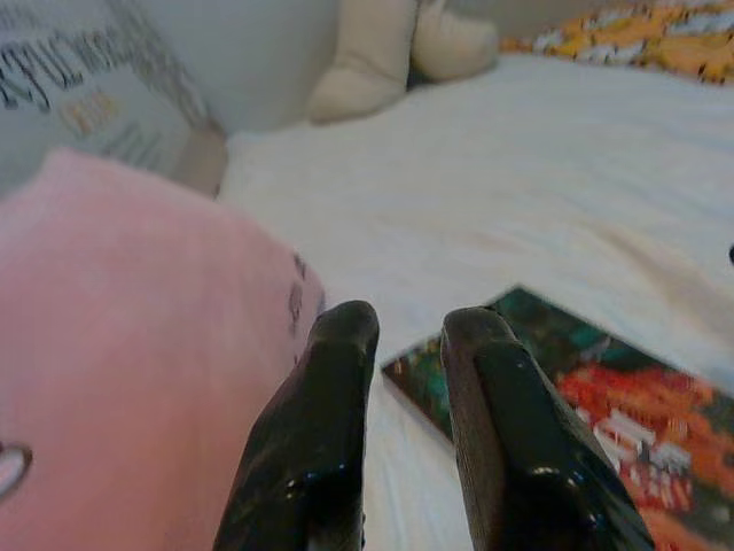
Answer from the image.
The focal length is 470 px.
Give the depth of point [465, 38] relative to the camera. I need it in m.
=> Depth: 1.047 m.
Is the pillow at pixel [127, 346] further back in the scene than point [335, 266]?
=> no
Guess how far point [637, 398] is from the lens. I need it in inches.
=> Estimated at 11.2 in.
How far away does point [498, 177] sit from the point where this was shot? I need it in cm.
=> The depth is 61.4 cm.
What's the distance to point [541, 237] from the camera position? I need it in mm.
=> It's roughly 470 mm from the lens.
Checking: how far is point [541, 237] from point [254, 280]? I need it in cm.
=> Looks like 29.5 cm.
